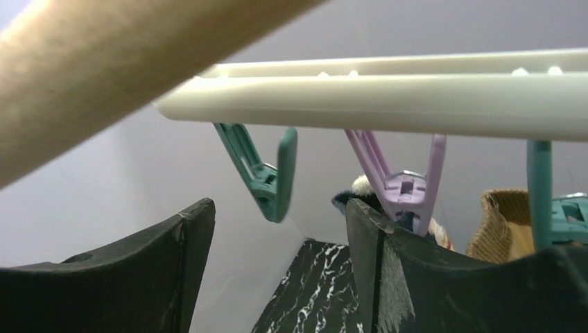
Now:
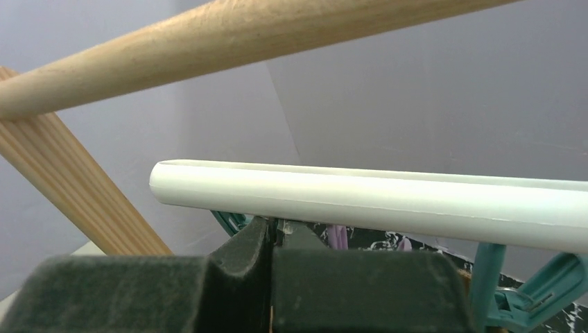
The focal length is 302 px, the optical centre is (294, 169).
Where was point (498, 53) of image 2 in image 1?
[447, 45]
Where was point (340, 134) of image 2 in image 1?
[311, 166]
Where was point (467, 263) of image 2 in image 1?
hidden
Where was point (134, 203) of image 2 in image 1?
hidden
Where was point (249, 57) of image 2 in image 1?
[70, 132]
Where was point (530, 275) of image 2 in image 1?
hidden
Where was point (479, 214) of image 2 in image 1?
moved
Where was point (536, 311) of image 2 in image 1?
moved
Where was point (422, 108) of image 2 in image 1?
hidden
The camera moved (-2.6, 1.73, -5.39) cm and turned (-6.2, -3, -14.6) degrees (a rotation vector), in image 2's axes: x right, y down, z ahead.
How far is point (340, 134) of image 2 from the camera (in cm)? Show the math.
Match in image 1: (311, 166)
Lens distortion: small
With the camera's turn undone = (311, 166) rotated by (6.2, 3, 14.6) degrees = (331, 140)
Disparity in x = 331 - 340 = -9 px, too small to triangulate
Estimated depth: about 68.6 cm
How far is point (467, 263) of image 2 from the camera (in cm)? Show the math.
Match in image 1: hidden, so can't triangulate
Estimated depth: about 60.0 cm
